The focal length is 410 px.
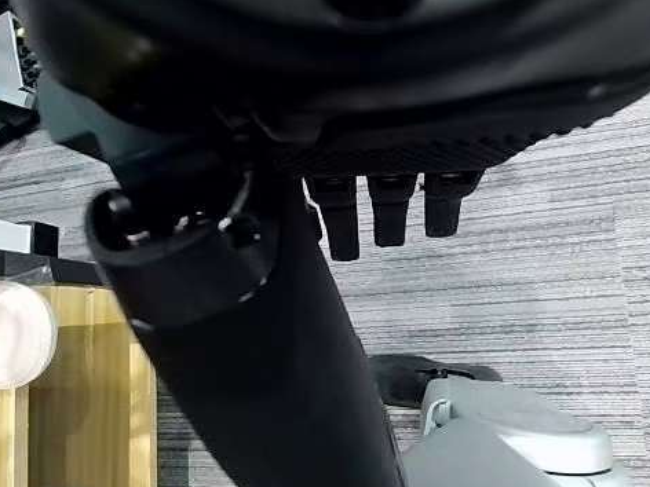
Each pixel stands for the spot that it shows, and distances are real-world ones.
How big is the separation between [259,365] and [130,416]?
0.559 m

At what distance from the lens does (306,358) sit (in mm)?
63

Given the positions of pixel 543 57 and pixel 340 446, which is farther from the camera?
pixel 340 446

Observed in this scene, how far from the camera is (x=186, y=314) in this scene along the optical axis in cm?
5.5

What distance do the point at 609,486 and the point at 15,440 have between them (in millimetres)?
451

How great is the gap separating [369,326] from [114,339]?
13.34 inches

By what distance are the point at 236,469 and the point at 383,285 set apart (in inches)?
19.94

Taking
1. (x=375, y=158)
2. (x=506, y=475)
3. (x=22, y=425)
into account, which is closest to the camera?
(x=375, y=158)

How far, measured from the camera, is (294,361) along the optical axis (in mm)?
61

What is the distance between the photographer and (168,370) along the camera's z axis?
0.201 feet

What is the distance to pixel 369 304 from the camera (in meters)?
0.569

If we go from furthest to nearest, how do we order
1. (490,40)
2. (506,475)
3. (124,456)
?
(124,456) → (506,475) → (490,40)

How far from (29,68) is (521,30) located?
38.14 inches

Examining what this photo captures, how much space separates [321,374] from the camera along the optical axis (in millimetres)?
65

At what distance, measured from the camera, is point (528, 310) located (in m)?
0.519

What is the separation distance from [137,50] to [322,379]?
0.051 metres

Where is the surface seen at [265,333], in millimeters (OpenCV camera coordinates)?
(-9, 13, 58)

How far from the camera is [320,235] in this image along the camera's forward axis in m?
0.082

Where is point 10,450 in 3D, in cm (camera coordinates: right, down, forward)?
(-27.6, 18.2, 35.5)

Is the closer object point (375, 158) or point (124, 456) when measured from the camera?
point (375, 158)

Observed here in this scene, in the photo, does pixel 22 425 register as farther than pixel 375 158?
Yes

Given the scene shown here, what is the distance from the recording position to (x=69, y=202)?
2.425 feet

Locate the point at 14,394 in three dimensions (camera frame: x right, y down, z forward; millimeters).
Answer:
(-276, 135, 365)
